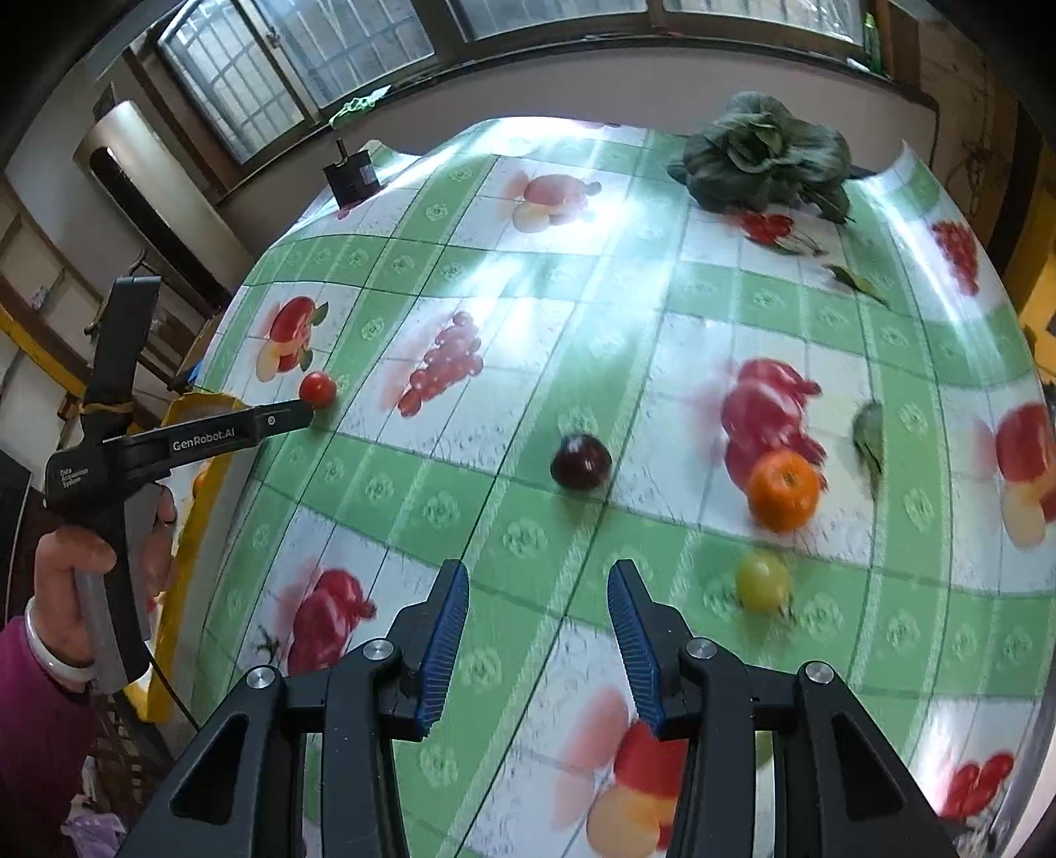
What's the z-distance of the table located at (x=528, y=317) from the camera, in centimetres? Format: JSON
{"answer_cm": 26.9}
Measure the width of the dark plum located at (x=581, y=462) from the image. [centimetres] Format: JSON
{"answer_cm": 2.8}
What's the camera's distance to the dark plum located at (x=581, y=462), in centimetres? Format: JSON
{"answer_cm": 18.8}
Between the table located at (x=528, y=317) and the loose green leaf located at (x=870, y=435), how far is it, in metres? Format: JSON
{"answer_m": 0.232}
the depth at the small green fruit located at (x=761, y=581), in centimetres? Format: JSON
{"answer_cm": 14.5}
